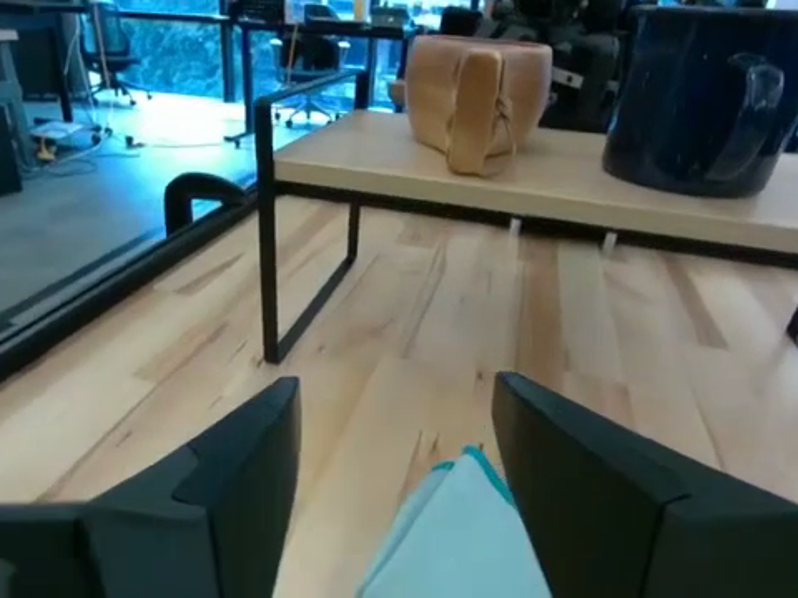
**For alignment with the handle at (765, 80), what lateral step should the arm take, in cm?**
17.8 cm to the right

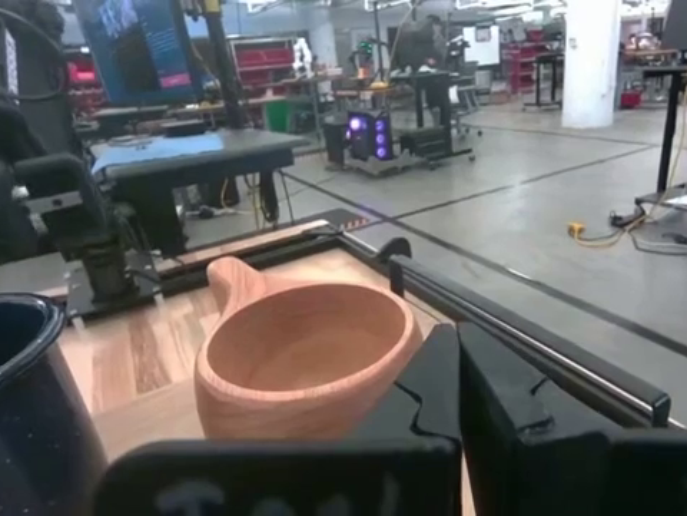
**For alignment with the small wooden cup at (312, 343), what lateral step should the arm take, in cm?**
5.5 cm to the left

